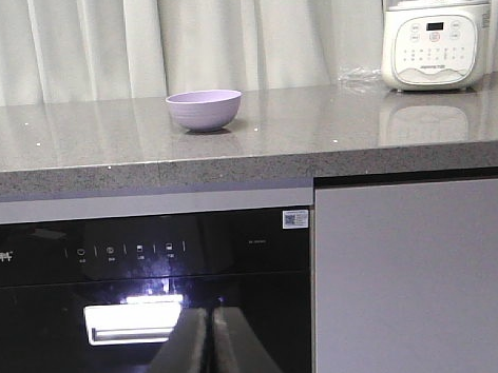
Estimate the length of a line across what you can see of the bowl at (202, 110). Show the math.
Physical span ≈ 11.1 cm
Opposite edges: (170, 110), (236, 110)
Span in the image = 236 - 170 = 66 px
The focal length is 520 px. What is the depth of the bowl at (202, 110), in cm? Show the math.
Depth = focal length · physical span / span in the image = 520 · 11.1 / 66 = 87.5 cm
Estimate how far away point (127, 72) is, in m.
1.337
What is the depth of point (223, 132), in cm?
89.4
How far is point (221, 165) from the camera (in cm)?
74.6
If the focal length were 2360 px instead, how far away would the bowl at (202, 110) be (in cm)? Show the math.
Depth = focal length · physical span / span in the image = 2360 · 11.1 / 66 = 396.9 cm
